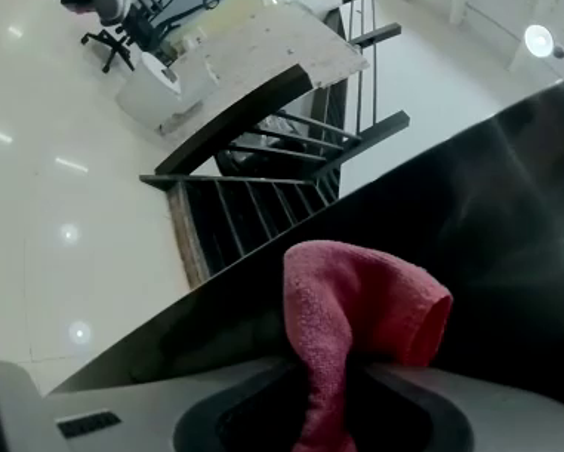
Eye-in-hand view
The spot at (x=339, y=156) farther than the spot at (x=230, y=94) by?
0.50 m
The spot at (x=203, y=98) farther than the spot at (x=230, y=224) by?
0.26 m
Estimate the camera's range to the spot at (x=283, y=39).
1.87 m
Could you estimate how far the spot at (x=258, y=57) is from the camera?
1.91 m
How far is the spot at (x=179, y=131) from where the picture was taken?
1.99 m
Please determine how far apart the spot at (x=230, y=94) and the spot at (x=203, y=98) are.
0.26 m
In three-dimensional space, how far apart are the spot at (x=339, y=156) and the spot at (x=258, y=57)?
1.31 m
